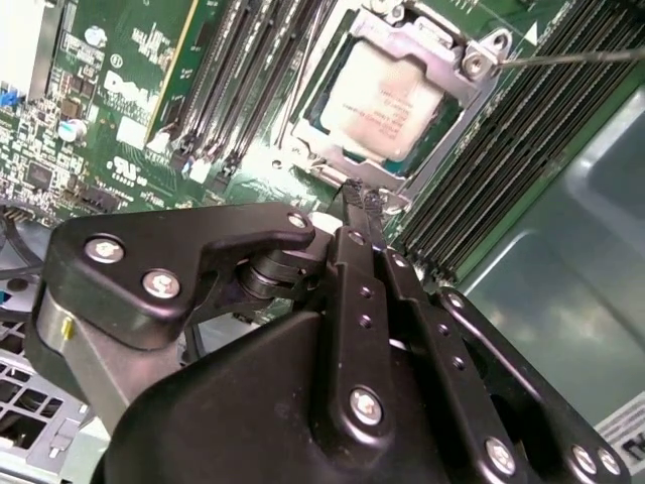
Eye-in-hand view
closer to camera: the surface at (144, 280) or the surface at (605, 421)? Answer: the surface at (144, 280)
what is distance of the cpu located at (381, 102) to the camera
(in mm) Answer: 170 millimetres
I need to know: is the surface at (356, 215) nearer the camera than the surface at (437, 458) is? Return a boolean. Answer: false
